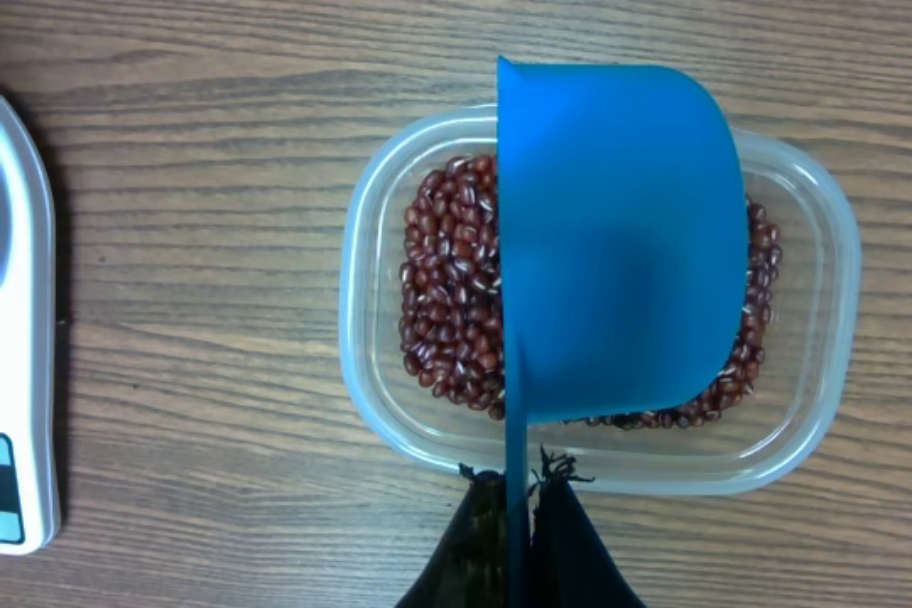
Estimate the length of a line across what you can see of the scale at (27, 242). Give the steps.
Actual span ≈ 18.1 cm
Edges: (30, 139), (30, 553)
Apparent span = 553 - 139 = 414 px
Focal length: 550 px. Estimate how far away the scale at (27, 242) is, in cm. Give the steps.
Distance from the camera = focal length × actual span / apparent span = 550 × 18.1 / 414 = 24.0 cm
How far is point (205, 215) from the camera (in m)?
0.237
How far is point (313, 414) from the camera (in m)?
0.249
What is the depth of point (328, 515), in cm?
25.5
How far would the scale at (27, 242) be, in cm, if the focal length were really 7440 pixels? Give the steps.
Distance from the camera = focal length × actual span / apparent span = 7440 × 18.1 / 414 = 325.3 cm
